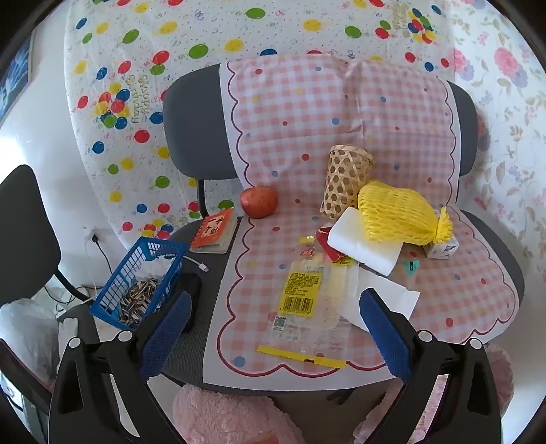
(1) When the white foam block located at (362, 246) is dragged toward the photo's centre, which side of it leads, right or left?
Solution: left
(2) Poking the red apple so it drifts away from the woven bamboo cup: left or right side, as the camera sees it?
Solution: right
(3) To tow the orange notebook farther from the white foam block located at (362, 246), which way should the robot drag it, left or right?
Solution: left
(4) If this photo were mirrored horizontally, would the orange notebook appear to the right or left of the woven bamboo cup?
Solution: right
